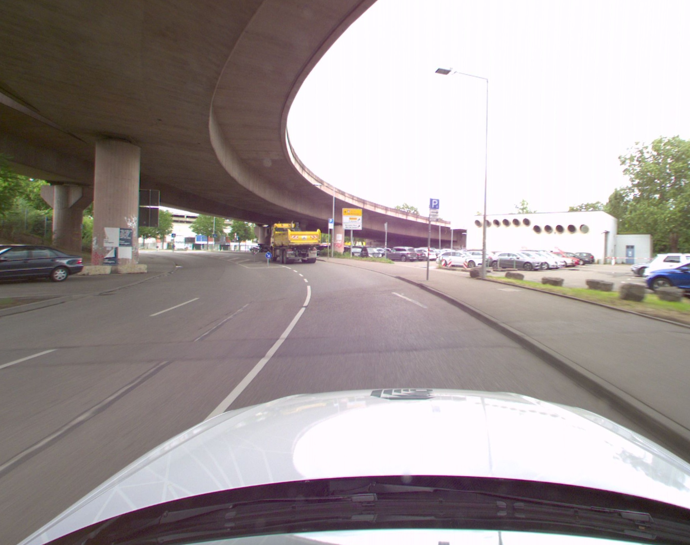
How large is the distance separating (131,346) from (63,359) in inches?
33.1

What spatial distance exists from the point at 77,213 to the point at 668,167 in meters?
67.3

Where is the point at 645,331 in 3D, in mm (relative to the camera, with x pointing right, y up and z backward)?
(4754, -931, -5474)

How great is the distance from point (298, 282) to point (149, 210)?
44.3 ft

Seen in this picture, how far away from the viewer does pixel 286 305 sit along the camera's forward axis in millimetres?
10473

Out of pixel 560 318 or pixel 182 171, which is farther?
pixel 182 171

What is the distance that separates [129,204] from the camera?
883 inches

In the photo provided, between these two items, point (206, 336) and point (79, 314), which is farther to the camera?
point (79, 314)

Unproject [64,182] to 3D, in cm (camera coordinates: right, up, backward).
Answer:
(-2417, 796, -3657)

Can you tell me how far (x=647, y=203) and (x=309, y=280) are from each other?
54.7 metres

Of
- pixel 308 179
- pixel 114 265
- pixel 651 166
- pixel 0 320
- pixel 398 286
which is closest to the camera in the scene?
pixel 0 320

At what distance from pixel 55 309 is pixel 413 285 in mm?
10657

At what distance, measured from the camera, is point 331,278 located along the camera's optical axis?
18478mm

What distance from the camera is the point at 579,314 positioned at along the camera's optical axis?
7.00m

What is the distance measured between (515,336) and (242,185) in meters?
30.4

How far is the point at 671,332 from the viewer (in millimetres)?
5307

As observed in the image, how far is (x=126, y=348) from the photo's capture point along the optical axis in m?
6.63

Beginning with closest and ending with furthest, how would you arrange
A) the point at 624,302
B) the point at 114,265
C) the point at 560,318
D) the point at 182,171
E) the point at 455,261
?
the point at 560,318
the point at 624,302
the point at 114,265
the point at 182,171
the point at 455,261

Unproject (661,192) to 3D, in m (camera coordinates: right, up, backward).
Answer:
(43.05, 10.58, -45.44)

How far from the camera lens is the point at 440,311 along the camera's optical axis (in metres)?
8.60

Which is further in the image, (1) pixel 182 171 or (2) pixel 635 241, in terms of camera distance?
(2) pixel 635 241

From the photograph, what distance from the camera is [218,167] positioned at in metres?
26.6

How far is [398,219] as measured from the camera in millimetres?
62883
